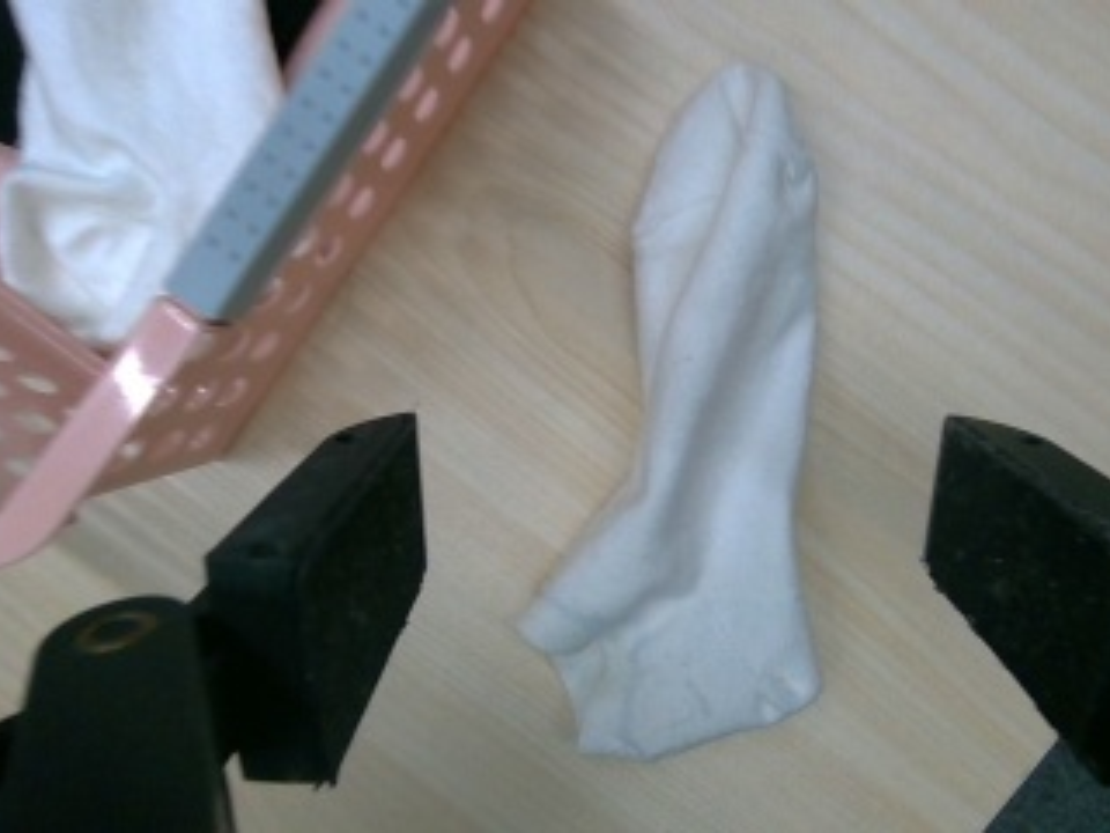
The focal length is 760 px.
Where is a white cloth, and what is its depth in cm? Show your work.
Position in the image: (667, 619)
Edges: (665, 144), (670, 751)
Size in pixels = √((670 - 665)² + (751 - 144)²) = 607 px
Real size ≈ 17.0 cm
Depth = focal length · real size / size in pixels = 760 · 17.0 / 607 = 21.3 cm
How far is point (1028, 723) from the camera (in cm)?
21.4
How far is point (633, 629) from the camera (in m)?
0.22
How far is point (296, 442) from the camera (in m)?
0.22
